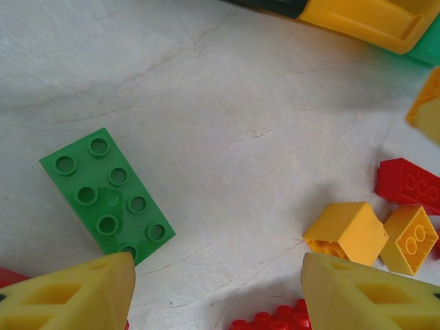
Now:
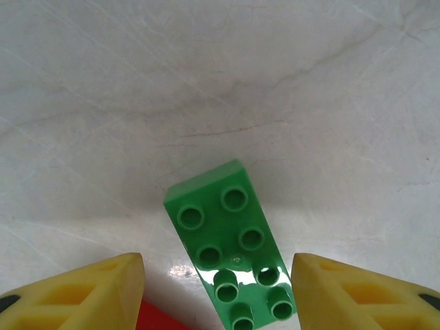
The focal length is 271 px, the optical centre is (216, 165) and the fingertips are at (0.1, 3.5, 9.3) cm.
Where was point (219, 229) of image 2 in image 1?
[92, 175]
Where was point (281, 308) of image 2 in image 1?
[157, 230]
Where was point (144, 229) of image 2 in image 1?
[24, 208]
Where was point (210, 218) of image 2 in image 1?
[82, 165]
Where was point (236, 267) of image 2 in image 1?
[112, 205]
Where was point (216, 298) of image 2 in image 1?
[98, 230]
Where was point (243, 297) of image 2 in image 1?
[122, 228]
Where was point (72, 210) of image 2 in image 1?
out of view
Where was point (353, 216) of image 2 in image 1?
[201, 169]
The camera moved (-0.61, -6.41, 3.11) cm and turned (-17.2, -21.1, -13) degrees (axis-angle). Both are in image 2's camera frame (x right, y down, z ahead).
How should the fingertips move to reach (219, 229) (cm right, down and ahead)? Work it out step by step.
Match in image 1: (92, 175)
Lens distortion: small
With the camera's turn undone = (92, 175) rotated by (17.2, 21.1, 13) degrees = (206, 78)
Parallax in y = 78 - 229 = -151 px
Pixels from centre = 78 - 165 = -87 px
Depth = (focal length · move down - pixels from centre · move ahead) / parallax = (271 · (-6.41) - (-87) · 3.11) / (-151) = (-1737.11 - (-270.57)) / (-151) = -1466.54 / (-151) = 9.7 cm
Right of the camera = (x - centre x) · depth / focal length = (219 - 216) · 9.7 / 271 = 0.1 cm
Down from the camera = (y - centre y) · depth / focal length = (229 - 165) · 9.7 / 271 = 2.3 cm
From the fingertips = (right, down, depth) - fingertips = (0.1, 2.3, 9.7) - (0.1, 3.5, 9.3) = (0.0, -1.2, 0.4) cm
Between the fingers? maybe
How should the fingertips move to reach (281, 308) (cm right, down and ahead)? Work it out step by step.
Match in image 1: (157, 230)
Lens distortion: small
With the camera's turn undone = (157, 230) rotated by (17.2, 21.1, 13) degrees = (255, 144)
Parallax in y = 144 - 308 = -164 px
Pixels from centre = 144 - 165 = -21 px
Depth = (focal length · move down - pixels from centre · move ahead) / parallax = (271 · (-6.41) - (-21) · 3.11) / (-164) = (-1737.11 - (-65.31)) / (-164) = -1671.8 / (-164) = 10.2 cm
Right of the camera = (x - centre x) · depth / focal length = (281 - 216) · 10.2 / 271 = 2.4 cm
Down from the camera = (y - centre y) · depth / focal length = (308 - 165) · 10.2 / 271 = 5.4 cm
From the fingertips = (right, down, depth) - fingertips = (2.4, 5.4, 10.2) - (0.1, 3.5, 9.3) = (2.3, 1.9, 0.9) cm
Between the fingers? no
